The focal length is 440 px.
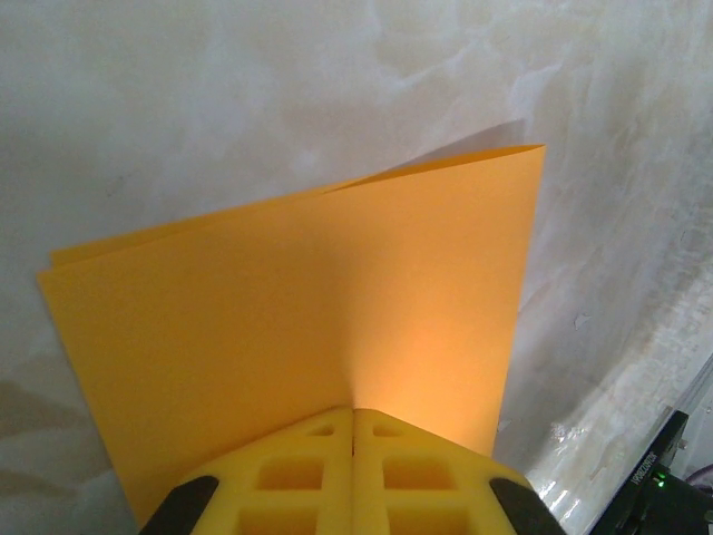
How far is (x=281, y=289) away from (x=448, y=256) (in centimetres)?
4.1

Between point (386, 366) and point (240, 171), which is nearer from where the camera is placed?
point (240, 171)

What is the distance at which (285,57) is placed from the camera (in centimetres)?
6.0

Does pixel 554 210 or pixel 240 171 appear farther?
pixel 554 210

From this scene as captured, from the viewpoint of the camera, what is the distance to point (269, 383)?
0.246 feet

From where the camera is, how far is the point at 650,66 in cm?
13.8

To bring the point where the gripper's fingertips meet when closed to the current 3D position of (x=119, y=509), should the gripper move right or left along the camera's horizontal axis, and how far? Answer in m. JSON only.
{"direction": "left", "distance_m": 0.035}

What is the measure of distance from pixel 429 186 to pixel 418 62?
22 mm

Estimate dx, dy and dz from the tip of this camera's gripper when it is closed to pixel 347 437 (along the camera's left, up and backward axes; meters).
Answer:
(0.001, 0.005, 0.017)

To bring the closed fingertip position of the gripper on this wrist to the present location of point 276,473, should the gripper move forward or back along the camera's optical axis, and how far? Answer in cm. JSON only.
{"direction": "back", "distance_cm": 2.2}

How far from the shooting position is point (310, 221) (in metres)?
0.070

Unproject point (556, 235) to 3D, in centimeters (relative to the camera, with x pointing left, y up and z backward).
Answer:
(-6.3, 1.1, -13.2)

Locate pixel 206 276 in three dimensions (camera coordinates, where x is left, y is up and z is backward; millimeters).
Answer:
(20, -1, -62)

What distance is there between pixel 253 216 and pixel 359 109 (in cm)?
2.5

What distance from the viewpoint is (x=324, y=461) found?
69mm

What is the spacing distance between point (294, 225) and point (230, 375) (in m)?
0.026

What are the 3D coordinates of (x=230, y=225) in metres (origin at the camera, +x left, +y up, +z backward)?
(0.017, 0.006, -0.061)

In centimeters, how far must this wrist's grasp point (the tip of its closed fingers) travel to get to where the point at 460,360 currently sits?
3.6

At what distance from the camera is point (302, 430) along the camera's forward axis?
7.9cm

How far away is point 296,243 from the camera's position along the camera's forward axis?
0.069m

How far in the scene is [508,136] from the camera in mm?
100

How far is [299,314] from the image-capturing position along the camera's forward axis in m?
0.074

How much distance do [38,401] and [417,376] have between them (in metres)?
0.074

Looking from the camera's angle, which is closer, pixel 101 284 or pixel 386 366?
pixel 101 284

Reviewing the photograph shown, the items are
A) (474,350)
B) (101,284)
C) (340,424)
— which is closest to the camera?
(101,284)

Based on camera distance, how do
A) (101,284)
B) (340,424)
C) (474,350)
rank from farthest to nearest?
1. (474,350)
2. (340,424)
3. (101,284)
